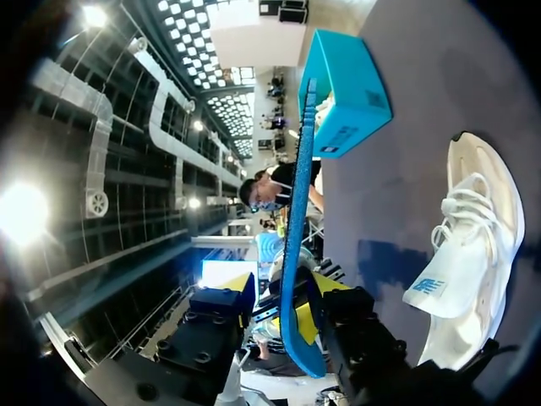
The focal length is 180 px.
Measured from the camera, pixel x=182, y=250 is 21.4 feet away.
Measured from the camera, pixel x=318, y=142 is 1.6 feet away.
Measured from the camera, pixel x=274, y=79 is 20.5 feet away.
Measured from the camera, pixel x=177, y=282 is 20.3 feet away.
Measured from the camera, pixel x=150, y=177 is 16.1 feet away.
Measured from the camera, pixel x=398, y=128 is 0.9 feet away.
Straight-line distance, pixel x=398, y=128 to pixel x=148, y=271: 22.7 feet.
